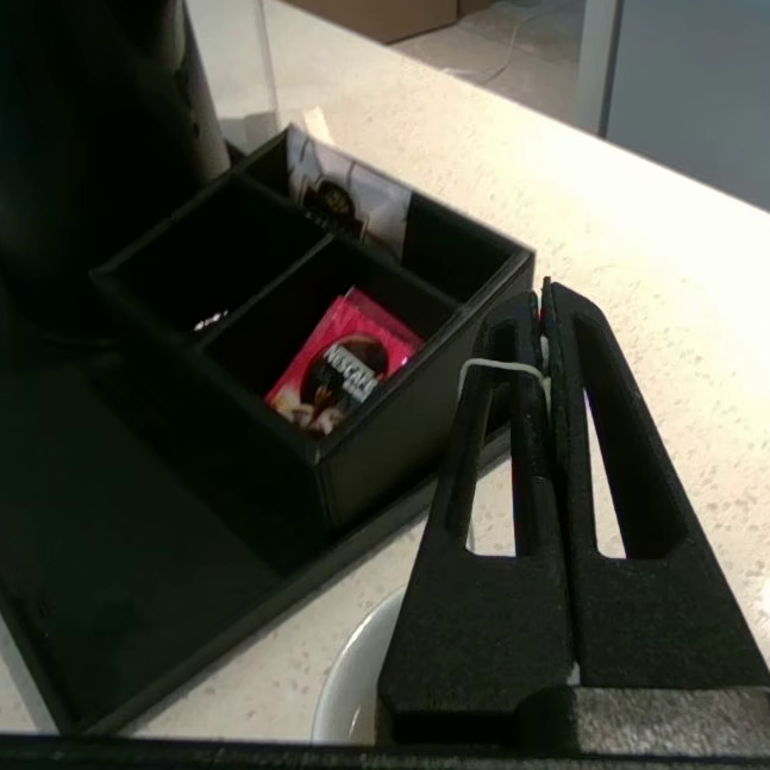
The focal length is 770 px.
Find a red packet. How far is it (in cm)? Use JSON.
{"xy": [362, 343], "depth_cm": 32.8}
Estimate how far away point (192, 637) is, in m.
0.28
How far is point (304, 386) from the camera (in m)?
0.33
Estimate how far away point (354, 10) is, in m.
2.67
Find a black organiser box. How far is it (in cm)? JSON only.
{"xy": [224, 283], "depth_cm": 40.0}
